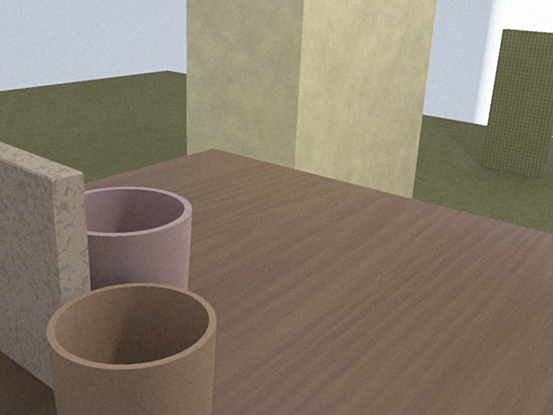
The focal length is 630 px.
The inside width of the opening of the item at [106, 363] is 65 mm.
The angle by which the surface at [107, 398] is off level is 88 deg.
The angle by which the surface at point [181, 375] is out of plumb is 2 deg.
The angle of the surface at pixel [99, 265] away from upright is 3 deg.
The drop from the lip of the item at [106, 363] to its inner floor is 53 mm.
